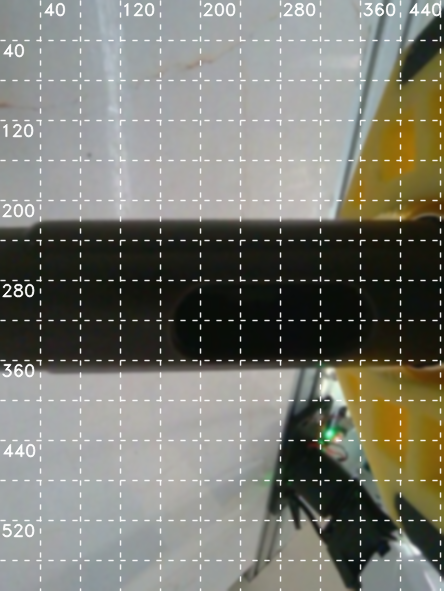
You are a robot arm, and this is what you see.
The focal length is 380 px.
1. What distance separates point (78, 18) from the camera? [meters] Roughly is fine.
Around 0.12 meters.
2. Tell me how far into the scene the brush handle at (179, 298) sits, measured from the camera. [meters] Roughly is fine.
Around 0.05 meters.
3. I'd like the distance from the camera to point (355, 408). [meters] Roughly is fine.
Around 0.08 meters.
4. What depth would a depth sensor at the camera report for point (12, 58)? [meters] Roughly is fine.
Around 0.11 meters.
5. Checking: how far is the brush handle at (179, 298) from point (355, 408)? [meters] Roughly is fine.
Around 0.05 meters.
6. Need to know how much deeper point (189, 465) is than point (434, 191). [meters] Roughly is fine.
Around 0.24 meters.
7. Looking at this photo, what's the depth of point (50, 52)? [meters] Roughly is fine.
Around 0.12 meters.
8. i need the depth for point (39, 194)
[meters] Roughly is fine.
Around 0.13 meters.
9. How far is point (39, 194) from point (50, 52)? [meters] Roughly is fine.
Around 0.05 meters.
